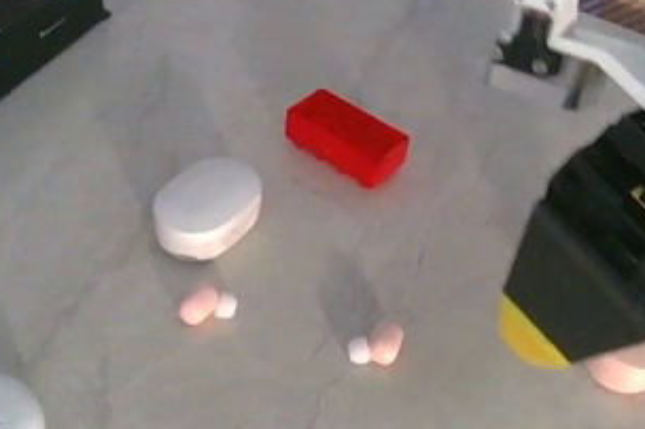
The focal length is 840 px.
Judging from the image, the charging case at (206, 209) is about 6.1 centimetres long.
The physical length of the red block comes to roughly 6.6 centimetres.
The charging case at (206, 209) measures 4.3 centimetres across.
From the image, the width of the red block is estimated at 3.7 centimetres.
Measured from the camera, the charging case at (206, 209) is 39.9 centimetres away.
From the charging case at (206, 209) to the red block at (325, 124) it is 9.4 centimetres.
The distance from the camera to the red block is 45.9 centimetres.
